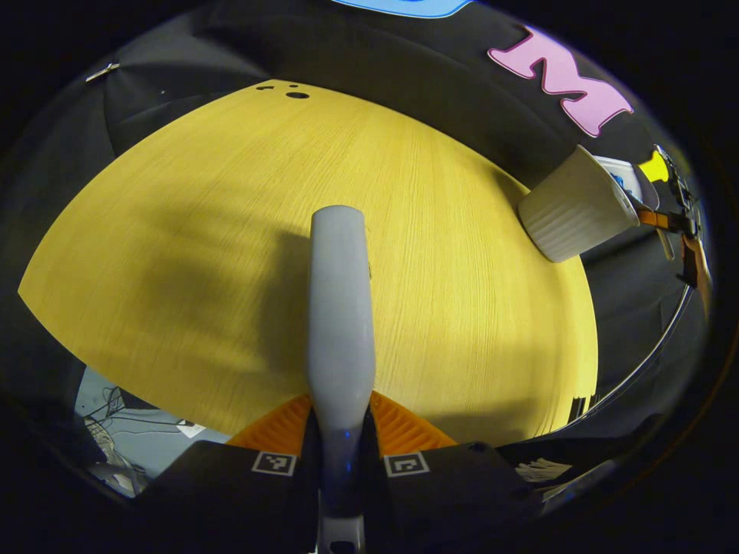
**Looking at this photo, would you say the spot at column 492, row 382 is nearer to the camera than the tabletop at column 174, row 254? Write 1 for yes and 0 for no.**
0

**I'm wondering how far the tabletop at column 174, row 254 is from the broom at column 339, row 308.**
Around 16.8 centimeters

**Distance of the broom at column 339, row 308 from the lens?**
Around 11.8 centimeters

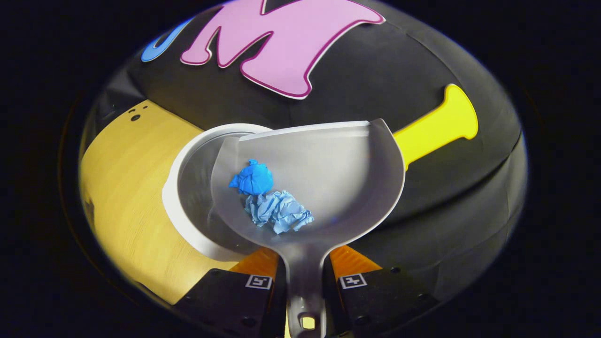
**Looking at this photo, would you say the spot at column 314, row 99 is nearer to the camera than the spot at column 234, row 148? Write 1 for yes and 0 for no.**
0

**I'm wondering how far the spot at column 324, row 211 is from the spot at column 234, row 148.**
Around 13.4 centimeters

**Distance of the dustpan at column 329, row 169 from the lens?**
Around 15.4 centimeters

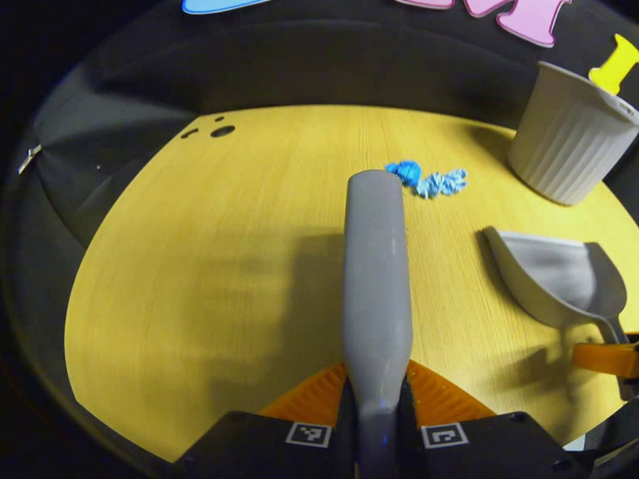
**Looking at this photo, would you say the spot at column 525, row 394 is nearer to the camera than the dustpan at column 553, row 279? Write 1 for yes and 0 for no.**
1

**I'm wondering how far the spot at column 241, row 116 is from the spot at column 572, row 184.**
Around 66.0 centimeters

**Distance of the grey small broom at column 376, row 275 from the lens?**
Around 11.6 centimeters

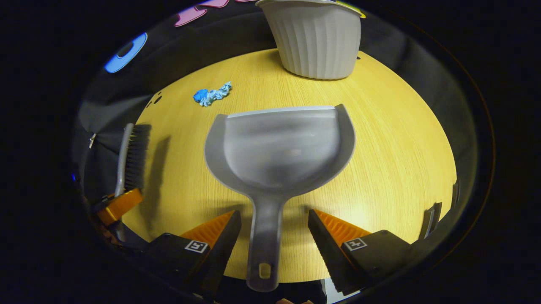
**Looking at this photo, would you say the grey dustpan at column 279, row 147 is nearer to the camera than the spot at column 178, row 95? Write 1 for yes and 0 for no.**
1

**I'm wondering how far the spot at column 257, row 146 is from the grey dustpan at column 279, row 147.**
Around 3.1 centimeters

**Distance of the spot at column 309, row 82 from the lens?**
Around 23.2 centimeters

